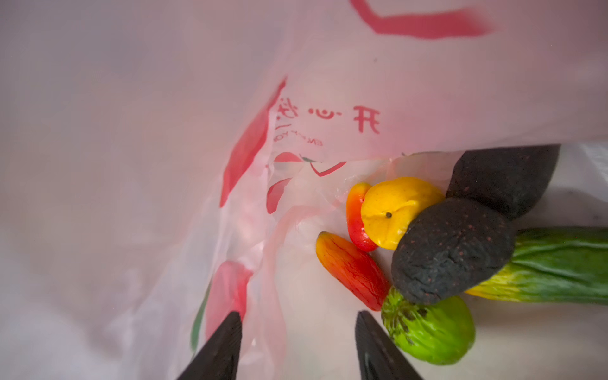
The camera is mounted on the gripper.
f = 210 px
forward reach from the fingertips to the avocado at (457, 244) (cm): 5
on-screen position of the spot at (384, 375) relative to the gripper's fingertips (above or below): below
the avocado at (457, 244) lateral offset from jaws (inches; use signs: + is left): -4
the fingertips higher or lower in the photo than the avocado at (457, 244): lower
